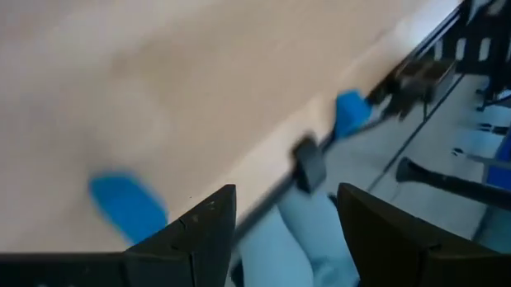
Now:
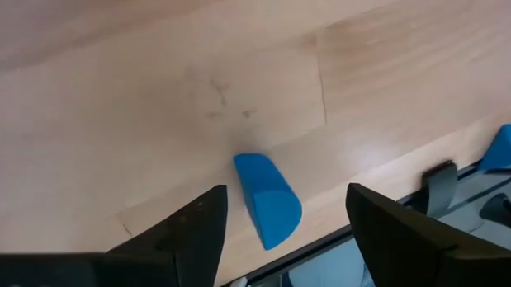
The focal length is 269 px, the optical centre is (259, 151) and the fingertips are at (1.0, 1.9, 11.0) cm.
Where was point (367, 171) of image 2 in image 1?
[239, 161]
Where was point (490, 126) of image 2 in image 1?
[329, 98]
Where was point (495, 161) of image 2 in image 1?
[344, 123]
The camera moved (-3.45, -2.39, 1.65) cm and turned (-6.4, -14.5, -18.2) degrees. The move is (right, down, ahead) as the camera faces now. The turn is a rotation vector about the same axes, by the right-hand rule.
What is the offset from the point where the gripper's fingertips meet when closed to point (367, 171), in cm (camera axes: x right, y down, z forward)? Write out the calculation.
Match in image 1: (239, 161)
Lens distortion: small
With the camera's turn undone = (239, 161) rotated by (6.4, 14.5, 18.2) degrees = (309, 135)
Disparity in x = 309 − 367 = -58 px
Pixels from centre = 309 − 259 = 50 px
Depth = (focal length × move right − pixels from centre × move ahead) / disparity = (269 × (-3.45) − 50 × 1.65) / (-58) = (-928.05 − 82.5) / (-58) = -1010.55 / (-58) = 17.4 cm
Right of the camera = (x − centre x) × depth / focal length = (367 − 259) × 17.4 / 269 = 7.0 cm
Down from the camera = (y − centre y) × depth / focal length = (171 − 151) × 17.4 / 269 = 1.3 cm
Offset = (right, down, depth) − fingertips = (7.0, 1.3, 17.4) − (1.0, 1.9, 11.0) = (6.0, -0.6, 6.4) cm
Would the fingertips close on that exact spot? no
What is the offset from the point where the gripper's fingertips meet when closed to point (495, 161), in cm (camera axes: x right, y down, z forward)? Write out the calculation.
Match in image 1: (344, 123)
Lens distortion: too large to triangulate
Depth ≈ 20.1 cm
Right of the camera ≈ 17.9 cm
Down from the camera ≈ 0.8 cm
Offset = (right, down, depth) − fingertips = (17.9, 0.8, 20.1) − (1.0, 1.9, 11.0) = (16.9, -1.1, 9.1) cm
Would the fingertips close on that exact spot? no
